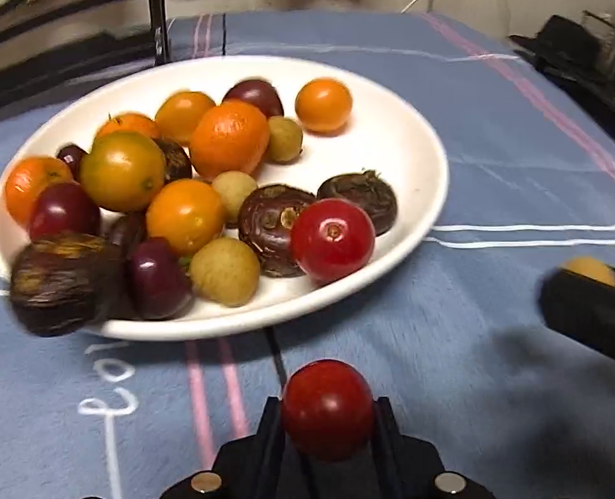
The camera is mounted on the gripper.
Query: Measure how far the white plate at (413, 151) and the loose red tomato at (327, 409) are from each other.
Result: 6 inches
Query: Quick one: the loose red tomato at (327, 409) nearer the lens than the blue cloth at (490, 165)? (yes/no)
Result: Yes
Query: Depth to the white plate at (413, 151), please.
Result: 9 inches
